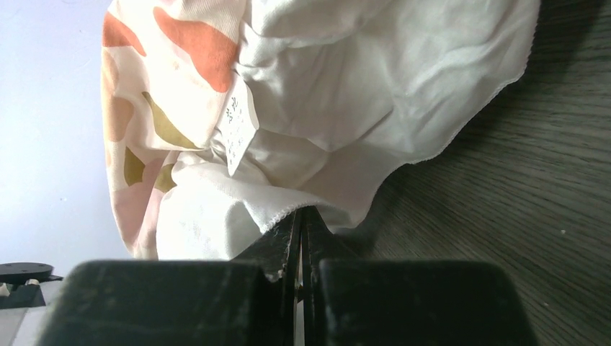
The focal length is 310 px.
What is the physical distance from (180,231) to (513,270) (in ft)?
0.448

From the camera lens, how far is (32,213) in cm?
60.2

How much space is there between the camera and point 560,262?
0.338 ft

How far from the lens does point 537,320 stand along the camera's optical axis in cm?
10.7

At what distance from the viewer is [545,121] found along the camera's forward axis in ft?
0.380

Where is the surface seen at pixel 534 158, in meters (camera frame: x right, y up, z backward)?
(0.087, 0.006, -0.117)

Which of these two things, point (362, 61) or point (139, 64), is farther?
point (139, 64)

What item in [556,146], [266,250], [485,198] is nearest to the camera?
[266,250]

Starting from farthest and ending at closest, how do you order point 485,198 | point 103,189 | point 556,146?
1. point 103,189
2. point 485,198
3. point 556,146

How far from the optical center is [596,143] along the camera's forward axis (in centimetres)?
9.9

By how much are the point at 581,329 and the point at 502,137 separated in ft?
0.243

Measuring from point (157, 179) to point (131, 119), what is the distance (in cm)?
4.1

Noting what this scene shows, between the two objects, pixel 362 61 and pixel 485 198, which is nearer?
pixel 362 61

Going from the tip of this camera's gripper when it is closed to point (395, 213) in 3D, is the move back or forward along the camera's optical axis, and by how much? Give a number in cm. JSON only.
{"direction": "forward", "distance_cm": 5.2}

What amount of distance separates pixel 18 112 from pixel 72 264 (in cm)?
31.8

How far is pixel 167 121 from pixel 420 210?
139 millimetres

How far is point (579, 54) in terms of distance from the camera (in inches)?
4.25

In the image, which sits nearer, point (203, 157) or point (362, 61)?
point (362, 61)

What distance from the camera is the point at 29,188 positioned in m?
0.588

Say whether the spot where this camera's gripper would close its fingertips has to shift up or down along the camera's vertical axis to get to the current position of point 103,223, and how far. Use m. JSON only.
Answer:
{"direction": "down", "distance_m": 0.087}

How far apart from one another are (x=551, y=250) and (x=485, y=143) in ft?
0.175

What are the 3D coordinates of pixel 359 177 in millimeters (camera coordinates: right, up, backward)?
(24, -2, -145)

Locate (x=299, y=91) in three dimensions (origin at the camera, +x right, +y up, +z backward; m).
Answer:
(-0.002, 0.026, -0.097)

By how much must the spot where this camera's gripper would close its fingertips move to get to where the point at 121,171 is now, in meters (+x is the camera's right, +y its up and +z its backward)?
(-0.093, 0.018, -0.011)

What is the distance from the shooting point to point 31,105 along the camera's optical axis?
549 millimetres

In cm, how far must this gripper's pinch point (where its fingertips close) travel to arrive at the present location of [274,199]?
3.6

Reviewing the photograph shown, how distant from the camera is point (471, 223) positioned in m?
0.141
